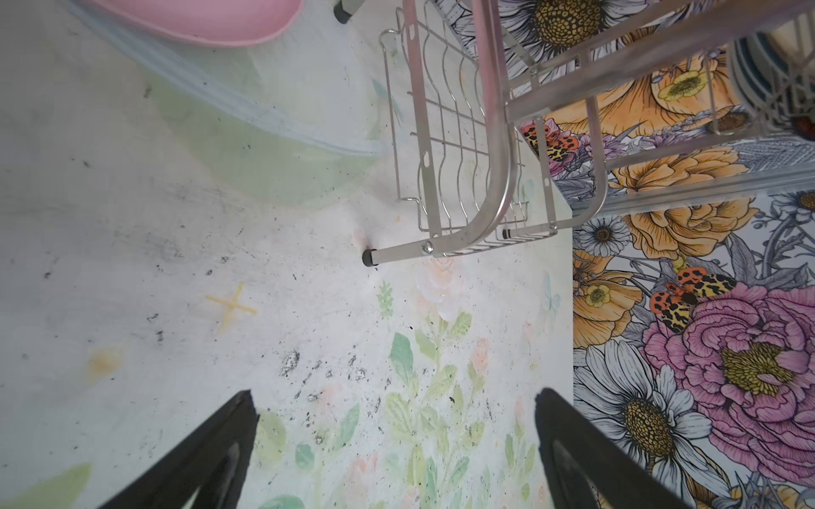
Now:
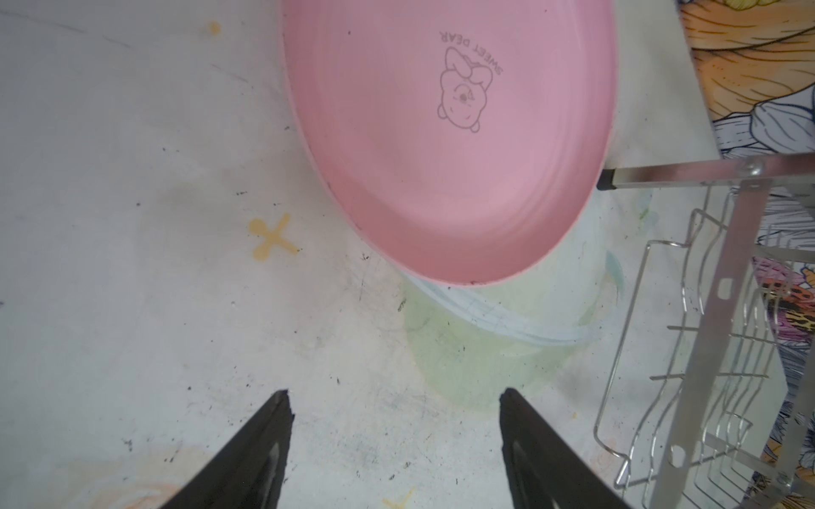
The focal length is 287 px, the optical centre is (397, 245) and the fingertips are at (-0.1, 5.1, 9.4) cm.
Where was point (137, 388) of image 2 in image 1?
out of view
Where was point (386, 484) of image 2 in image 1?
[205, 279]
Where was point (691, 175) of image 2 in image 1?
out of view
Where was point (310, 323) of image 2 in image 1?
[13, 95]
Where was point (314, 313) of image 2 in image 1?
[15, 82]
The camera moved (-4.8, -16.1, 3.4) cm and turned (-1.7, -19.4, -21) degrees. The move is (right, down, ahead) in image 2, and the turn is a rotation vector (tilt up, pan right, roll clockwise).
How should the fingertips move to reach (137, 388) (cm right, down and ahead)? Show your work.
In image 1: out of view, so can't triangulate
Estimated depth ~ 11.8 cm
Right of the camera ~ -10.7 cm
Down from the camera ~ 5.6 cm
From the fingertips = (right, down, depth) - fingertips = (-10.7, 5.6, 11.8) - (-0.1, 5.1, 9.4) = (-10.6, 0.5, 2.4) cm
Between the fingers? no
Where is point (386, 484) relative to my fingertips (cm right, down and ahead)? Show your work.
In image 1: (205, 279)
Lens distortion: small
Corrected for the turn = (205, 279) rotated by (1.7, 19.4, 21) degrees = (324, 222)
Shift in y = 222 - 484 = -262 px
Pixels from centre = 222 - 245 = -23 px
Depth = (focal length * move down - pixels from centre * move ahead) / shift = (287 * (-16.1) - (-23) * 3.4) / (-262) = (-4620.7 - (-78.2)) / (-262) = -4542.5 / (-262) = 17.3 cm
Right of the camera ~ -0.6 cm
Down from the camera ~ 13.6 cm
From the fingertips = (right, down, depth) - fingertips = (-0.6, 13.6, 17.3) - (-0.1, 5.1, 9.4) = (-0.5, 8.5, 7.9) cm
Between the fingers? no
